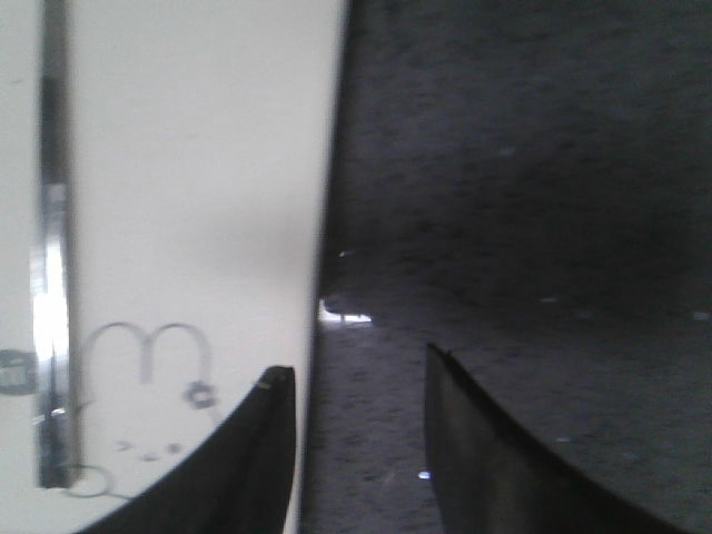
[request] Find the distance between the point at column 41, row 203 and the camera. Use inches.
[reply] Around 7.8 inches.
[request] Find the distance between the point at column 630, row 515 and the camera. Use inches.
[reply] Around 2.5 inches.
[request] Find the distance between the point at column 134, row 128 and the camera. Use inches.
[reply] Around 7.6 inches.
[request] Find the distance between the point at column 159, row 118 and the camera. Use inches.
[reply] Around 7.5 inches.
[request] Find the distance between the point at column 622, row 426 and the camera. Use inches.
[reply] Around 7.9 inches.
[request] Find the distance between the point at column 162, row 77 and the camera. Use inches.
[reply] Around 7.4 inches.
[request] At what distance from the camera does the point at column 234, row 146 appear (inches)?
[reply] Around 7.5 inches.
